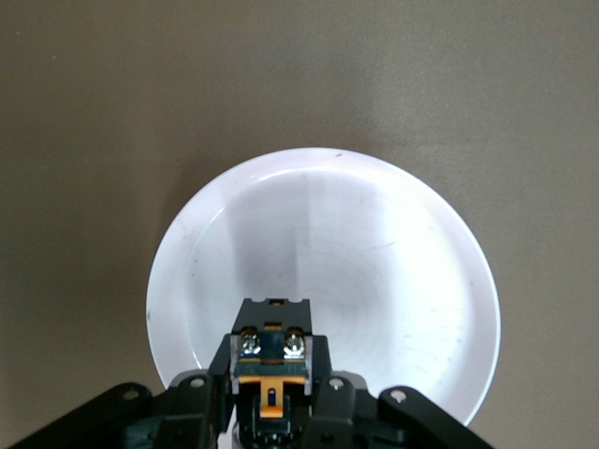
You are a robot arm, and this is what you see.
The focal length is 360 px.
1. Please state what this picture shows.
The picture shows a black robotic gripper with an orange part positioned over a round white plate on a plain brownish surface.
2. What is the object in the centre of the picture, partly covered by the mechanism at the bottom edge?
It is a round white plate.
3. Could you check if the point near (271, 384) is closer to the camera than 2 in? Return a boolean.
false
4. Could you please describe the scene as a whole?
A round white plate with a glossy, slightly marked surface rests on a plain brownish-grey surface. A black mechanical gripper with metal screws and an orange part extends into view from the bottom edge and covers part of the plate. Bright light reflects off the right side of the plate.
